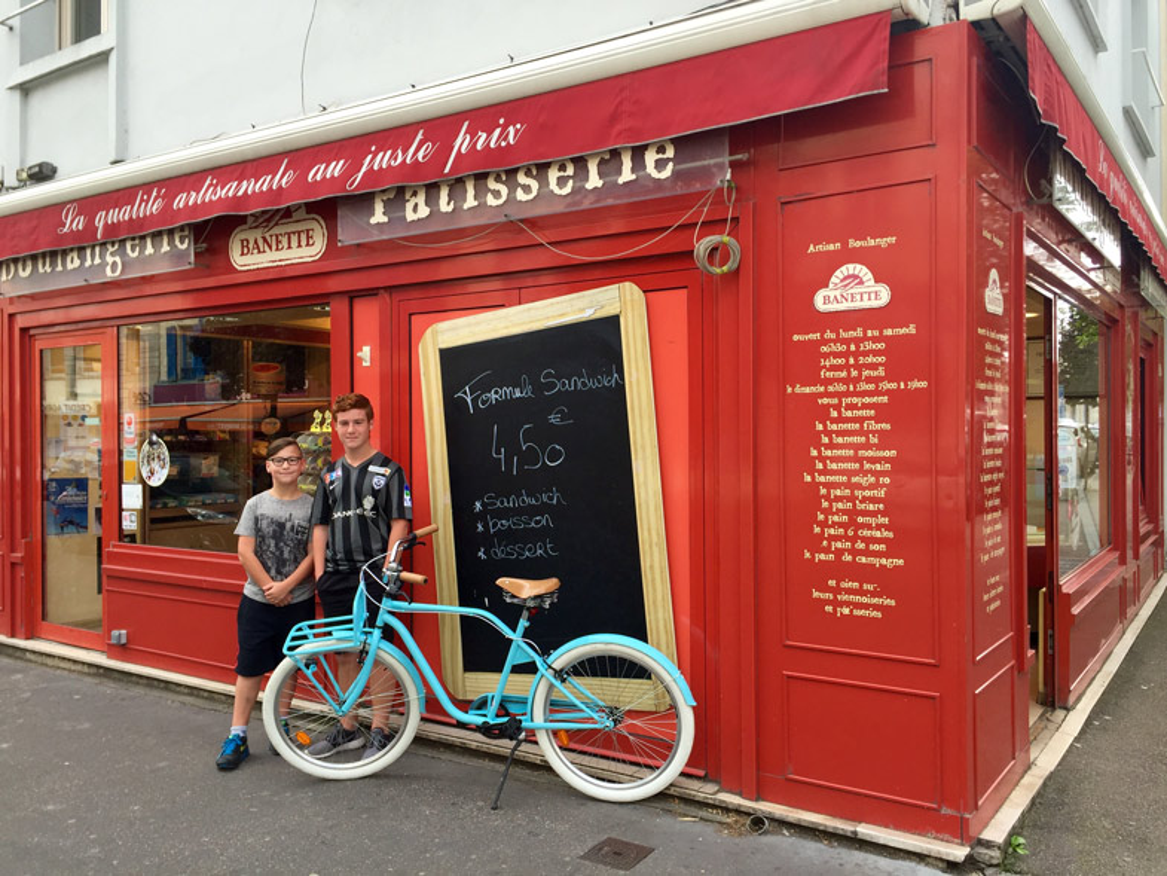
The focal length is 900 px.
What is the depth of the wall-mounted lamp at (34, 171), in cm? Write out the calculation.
Opposite edges: (15, 178), (57, 168)
Actual size ~ 34.5 cm
Size in the image = sqrt((57 - 15)**2 + (178 - 168)**2) = 43 px
Depth = focal length * actual size / size in the image = 900 * 34.5 / 43 = 722.1 cm
